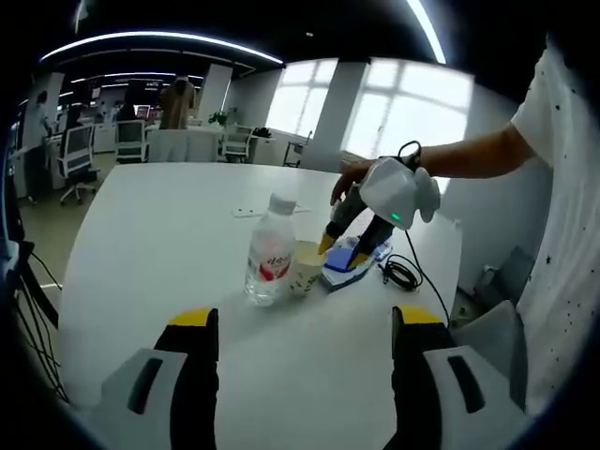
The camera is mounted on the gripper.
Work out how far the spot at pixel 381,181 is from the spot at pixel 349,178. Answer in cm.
8.0 centimeters or so.
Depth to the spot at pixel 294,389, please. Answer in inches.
Approximately 7.0 inches.
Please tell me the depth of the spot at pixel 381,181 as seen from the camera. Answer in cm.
Estimated at 21.1 centimeters.
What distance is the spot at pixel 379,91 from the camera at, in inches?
Close to 93.3 inches.
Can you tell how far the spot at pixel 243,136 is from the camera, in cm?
Somewhere near 305.9 centimeters.
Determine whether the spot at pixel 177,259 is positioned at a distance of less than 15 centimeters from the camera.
No
